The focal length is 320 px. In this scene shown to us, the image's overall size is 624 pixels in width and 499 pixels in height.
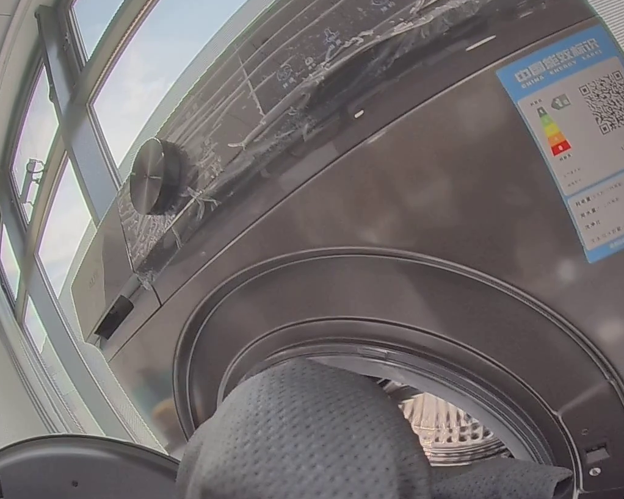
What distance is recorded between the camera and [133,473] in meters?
0.285

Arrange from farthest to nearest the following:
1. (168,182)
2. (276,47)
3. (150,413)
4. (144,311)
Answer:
1. (150,413)
2. (144,311)
3. (168,182)
4. (276,47)

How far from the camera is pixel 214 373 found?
11.32 inches

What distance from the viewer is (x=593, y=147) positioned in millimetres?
119

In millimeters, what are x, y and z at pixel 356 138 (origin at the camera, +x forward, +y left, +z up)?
(176, -23, 63)

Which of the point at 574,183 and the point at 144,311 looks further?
the point at 144,311

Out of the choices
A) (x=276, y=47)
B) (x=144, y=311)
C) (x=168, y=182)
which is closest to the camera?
(x=276, y=47)

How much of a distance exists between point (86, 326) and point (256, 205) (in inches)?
13.32

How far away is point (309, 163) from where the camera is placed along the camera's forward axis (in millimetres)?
191

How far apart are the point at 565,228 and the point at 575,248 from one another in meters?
0.012

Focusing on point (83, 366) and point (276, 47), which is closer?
point (276, 47)

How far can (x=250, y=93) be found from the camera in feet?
0.656

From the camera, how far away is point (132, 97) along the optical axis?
1.363m

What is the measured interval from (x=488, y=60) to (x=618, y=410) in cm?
22.3

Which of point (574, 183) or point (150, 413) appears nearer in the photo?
point (574, 183)

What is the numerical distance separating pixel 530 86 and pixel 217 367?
1.036 feet

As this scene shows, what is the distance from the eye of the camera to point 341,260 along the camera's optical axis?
0.648 feet

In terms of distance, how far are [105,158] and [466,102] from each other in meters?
1.729

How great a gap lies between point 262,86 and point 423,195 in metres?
0.120

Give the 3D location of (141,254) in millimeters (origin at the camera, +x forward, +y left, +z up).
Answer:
(278, 155, 0)

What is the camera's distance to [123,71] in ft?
4.556

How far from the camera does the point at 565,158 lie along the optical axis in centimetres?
12.7

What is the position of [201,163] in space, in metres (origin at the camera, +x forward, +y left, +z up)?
(0.227, 0.080, 0.063)
